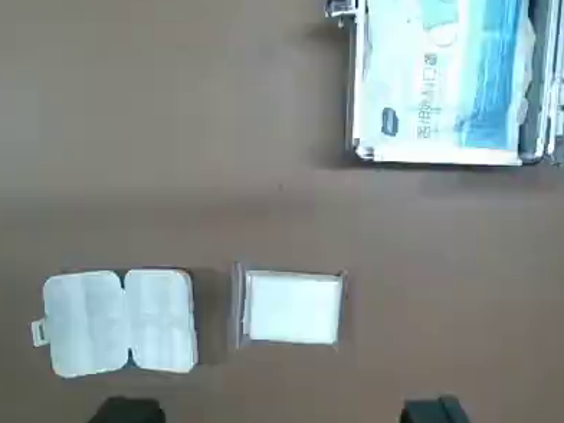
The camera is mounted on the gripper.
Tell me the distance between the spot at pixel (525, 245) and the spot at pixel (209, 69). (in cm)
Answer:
About 37.8 cm.
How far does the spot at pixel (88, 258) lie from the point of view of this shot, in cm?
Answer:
About 60.5 cm.
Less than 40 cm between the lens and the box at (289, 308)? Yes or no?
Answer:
No.
